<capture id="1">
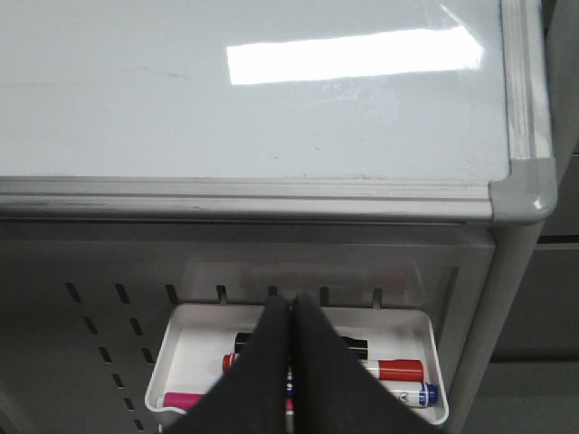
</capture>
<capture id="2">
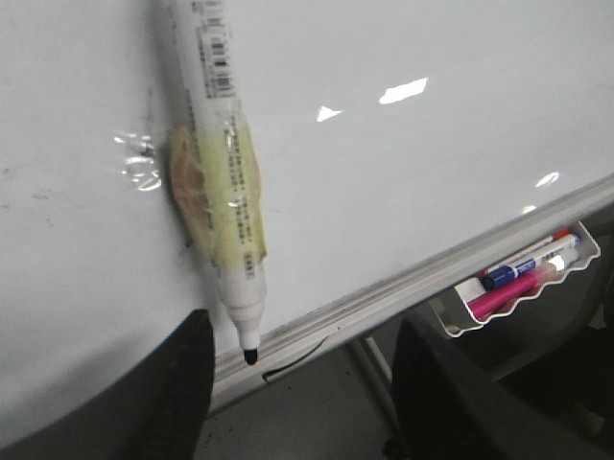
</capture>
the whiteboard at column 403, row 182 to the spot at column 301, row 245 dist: 6 centimetres
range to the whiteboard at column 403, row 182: 21 centimetres
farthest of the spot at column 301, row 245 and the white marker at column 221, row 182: the spot at column 301, row 245
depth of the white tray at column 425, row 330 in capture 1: 34 centimetres
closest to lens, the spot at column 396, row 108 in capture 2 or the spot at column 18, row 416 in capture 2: the spot at column 18, row 416 in capture 2
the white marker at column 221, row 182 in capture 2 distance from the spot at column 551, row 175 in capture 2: 22 centimetres
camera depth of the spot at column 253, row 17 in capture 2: 16 centimetres
